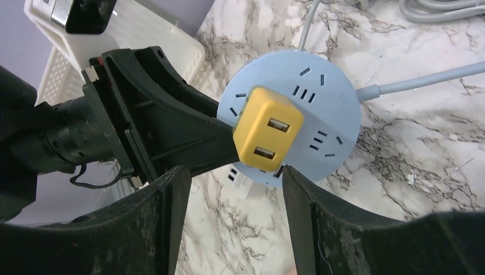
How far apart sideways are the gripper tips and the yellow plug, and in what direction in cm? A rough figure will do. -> right 2 cm
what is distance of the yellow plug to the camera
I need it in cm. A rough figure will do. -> 13 cm
